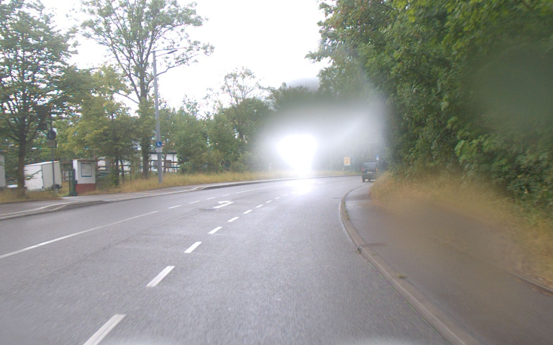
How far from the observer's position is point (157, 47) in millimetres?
43059

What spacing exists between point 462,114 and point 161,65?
35264 mm

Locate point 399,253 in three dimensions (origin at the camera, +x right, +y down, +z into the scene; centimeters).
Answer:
(201, 125, 971)

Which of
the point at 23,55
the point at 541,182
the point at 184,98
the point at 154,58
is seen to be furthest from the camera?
the point at 184,98

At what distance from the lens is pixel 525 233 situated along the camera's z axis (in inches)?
319

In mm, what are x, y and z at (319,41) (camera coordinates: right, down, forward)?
(1966, -5794, 27233)

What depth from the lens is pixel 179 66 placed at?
45769mm

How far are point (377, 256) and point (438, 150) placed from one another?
574 centimetres

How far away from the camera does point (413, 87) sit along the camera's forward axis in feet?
50.7

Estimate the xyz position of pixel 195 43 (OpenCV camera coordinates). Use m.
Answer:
(-6.06, -9.30, 44.01)

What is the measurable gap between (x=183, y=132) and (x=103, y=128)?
23.0 metres

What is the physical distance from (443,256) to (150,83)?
37039mm

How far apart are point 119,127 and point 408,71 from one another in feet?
78.5

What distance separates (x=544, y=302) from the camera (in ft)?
19.8

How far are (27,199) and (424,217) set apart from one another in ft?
53.9

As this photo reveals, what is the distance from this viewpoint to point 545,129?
29.5 feet

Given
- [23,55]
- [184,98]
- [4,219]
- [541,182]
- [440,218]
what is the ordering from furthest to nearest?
1. [184,98]
2. [23,55]
3. [4,219]
4. [440,218]
5. [541,182]

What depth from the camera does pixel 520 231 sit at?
8.56m

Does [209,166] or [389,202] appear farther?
[209,166]

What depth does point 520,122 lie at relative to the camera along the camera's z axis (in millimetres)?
10403

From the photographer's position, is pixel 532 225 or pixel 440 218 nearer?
pixel 532 225

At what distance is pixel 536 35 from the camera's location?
9.47m

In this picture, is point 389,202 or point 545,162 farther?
point 389,202
